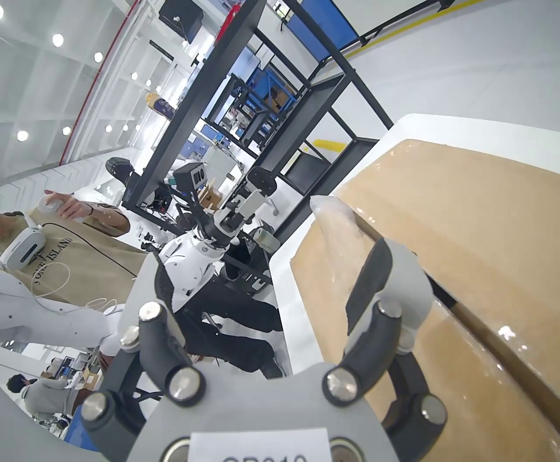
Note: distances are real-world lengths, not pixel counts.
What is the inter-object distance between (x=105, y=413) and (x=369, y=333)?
82mm

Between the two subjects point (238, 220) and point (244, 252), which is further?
point (244, 252)

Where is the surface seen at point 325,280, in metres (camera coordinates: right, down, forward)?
(0.062, 0.059, 0.253)

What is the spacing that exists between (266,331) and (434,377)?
1035 millimetres

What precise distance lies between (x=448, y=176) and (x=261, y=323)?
99.8 centimetres

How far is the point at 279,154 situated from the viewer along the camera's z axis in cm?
76.6

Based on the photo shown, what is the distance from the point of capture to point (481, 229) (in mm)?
142

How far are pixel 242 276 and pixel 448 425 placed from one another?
4.530 ft

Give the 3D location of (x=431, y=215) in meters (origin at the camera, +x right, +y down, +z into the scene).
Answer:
(0.137, -0.014, 0.176)

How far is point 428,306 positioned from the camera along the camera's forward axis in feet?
0.24

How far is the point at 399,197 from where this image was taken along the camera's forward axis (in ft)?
0.69

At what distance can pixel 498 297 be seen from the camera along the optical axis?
4.40 inches

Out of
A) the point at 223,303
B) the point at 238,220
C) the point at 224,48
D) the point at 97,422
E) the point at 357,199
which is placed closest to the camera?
the point at 97,422

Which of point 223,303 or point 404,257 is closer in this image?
point 404,257

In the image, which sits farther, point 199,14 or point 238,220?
point 199,14

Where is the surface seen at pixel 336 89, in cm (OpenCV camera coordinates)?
(19.8, -44.7, 63.8)

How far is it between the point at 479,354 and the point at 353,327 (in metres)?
0.10

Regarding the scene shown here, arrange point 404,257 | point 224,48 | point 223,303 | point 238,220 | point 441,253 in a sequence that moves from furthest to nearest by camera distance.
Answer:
point 223,303 → point 224,48 → point 238,220 → point 441,253 → point 404,257

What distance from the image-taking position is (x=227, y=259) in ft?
2.77

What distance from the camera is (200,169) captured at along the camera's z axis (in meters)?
0.37

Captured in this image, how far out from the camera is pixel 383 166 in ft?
0.87

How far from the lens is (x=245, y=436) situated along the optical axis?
4.8cm

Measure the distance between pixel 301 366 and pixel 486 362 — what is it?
36.2 centimetres
